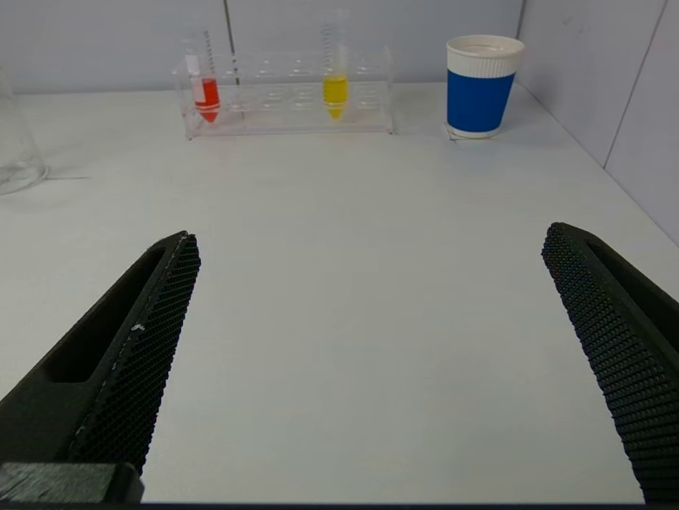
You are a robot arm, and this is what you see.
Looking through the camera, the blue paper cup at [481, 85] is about 18.2in away.
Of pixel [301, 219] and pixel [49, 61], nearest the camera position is pixel [301, 219].
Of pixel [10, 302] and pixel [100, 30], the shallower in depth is pixel [10, 302].
